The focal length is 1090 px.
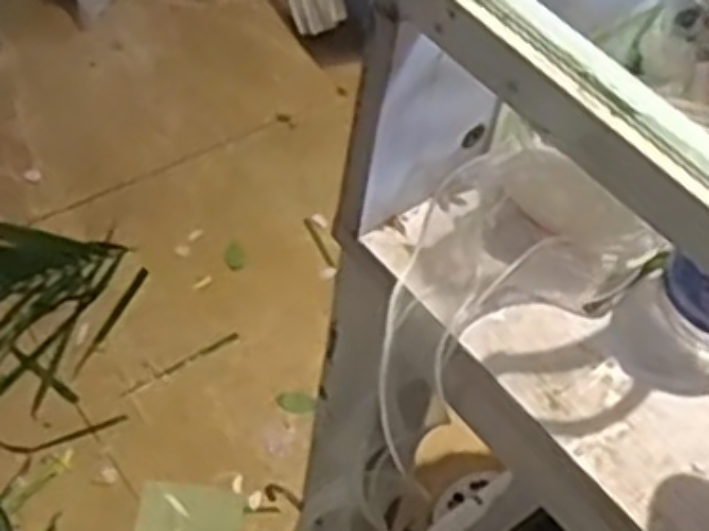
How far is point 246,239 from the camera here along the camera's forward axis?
1.294m

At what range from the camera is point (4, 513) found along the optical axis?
1043 mm

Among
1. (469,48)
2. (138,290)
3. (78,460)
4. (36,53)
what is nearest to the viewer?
(469,48)

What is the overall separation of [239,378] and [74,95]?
49.6cm

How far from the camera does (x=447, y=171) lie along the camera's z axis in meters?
0.551

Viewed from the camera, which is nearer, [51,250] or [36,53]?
[51,250]

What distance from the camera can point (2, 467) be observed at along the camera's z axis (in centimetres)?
108.1

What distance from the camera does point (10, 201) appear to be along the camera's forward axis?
4.248 ft

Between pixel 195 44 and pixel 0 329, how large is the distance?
535mm

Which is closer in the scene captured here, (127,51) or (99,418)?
(99,418)

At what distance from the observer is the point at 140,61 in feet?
4.907

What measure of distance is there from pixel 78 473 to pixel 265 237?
363 mm

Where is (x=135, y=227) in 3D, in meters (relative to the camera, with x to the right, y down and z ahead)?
(-0.260, -0.045, 1.286)

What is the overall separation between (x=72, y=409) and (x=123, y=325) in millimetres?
116

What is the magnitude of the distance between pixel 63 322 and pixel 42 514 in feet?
0.772

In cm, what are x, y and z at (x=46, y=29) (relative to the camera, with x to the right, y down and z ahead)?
(-43.1, -33.1, 151.4)

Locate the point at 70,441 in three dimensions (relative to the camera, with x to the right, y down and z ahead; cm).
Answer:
(-29.2, 18.1, 111.4)

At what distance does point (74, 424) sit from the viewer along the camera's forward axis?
1.128 metres

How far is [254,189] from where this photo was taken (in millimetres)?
1346

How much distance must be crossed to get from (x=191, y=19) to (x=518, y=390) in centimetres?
117.6

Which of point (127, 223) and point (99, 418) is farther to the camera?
point (127, 223)

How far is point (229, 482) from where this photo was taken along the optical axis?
3.643 ft

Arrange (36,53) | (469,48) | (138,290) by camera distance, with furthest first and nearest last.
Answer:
(36,53) > (138,290) > (469,48)
